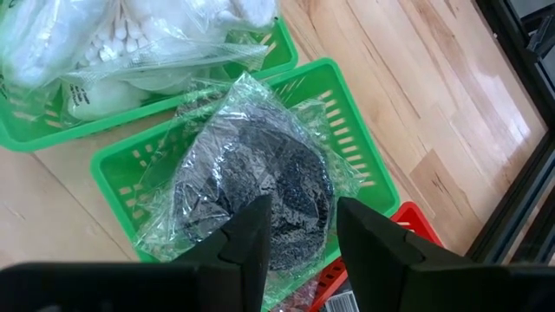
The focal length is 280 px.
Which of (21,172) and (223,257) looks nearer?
(223,257)

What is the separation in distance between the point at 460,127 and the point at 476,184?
6.4 centimetres

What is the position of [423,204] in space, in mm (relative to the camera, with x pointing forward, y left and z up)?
(275, -144, -47)

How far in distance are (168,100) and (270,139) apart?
5.7cm

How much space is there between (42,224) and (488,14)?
0.481 metres

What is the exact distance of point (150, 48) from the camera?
0.439 ft

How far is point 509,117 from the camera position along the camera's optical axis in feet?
1.110

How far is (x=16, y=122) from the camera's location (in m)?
0.123

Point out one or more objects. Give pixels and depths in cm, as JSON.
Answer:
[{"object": "green bin", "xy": [364, 156], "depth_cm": 19.3}, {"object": "dark grey disc", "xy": [259, 181], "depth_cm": 14.2}]

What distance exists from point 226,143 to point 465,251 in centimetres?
28.7

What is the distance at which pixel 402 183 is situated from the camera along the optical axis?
26.8 centimetres

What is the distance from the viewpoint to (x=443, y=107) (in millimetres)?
299

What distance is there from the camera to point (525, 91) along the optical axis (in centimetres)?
35.4

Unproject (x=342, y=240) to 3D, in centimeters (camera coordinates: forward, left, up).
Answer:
(9.6, -2.2, -2.9)

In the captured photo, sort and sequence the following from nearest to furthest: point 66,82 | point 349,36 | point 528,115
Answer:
point 66,82
point 349,36
point 528,115

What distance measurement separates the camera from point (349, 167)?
6.98 inches

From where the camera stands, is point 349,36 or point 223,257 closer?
point 223,257

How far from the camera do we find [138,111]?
0.458 feet
